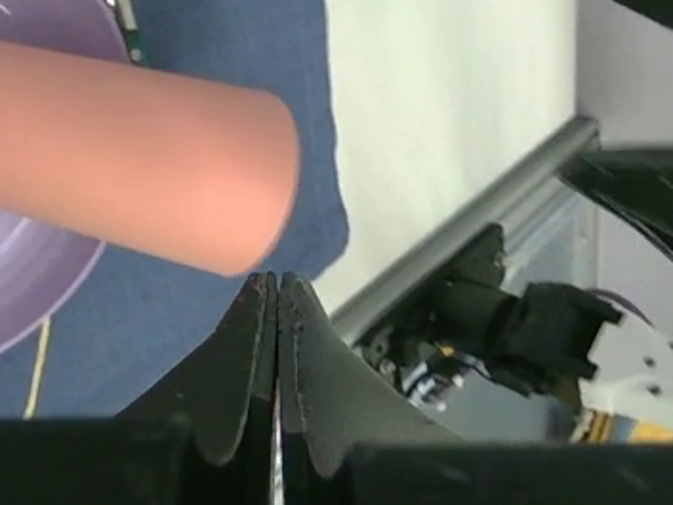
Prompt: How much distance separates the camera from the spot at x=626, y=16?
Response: The distance from the camera to the spot at x=626, y=16 is 0.739 metres.

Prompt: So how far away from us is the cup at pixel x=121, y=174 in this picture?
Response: From the viewpoint of this photo, the cup at pixel x=121, y=174 is 0.271 metres away.

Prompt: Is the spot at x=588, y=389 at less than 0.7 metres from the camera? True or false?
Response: True

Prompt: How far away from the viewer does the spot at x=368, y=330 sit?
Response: The spot at x=368, y=330 lies at roughly 0.599 metres from the camera.

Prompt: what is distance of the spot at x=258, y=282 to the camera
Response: Along the camera's viewing axis, the spot at x=258, y=282 is 0.134 metres out.

